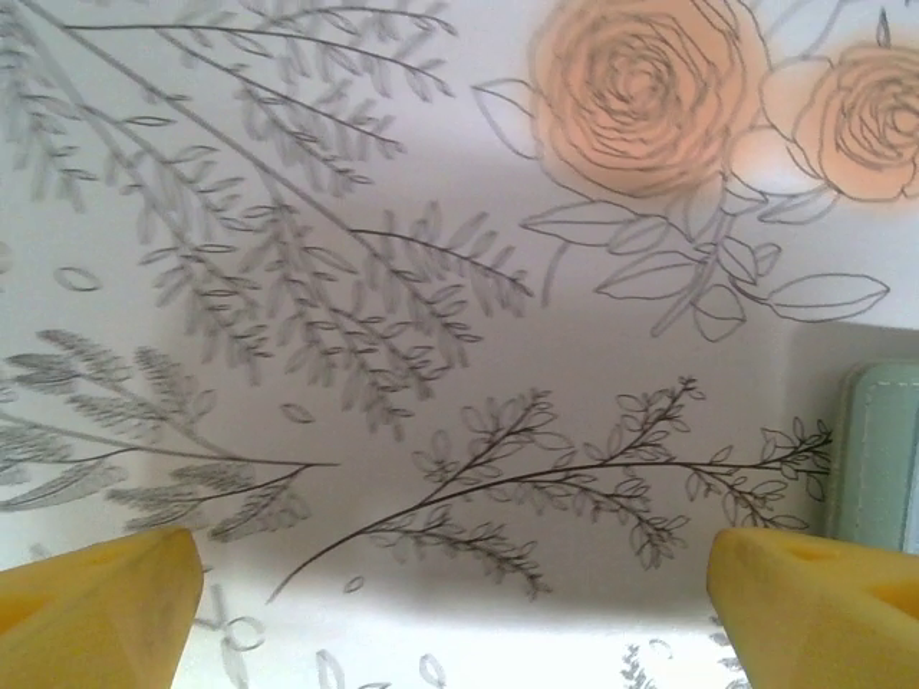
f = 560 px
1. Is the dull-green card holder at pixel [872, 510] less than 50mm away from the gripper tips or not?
no
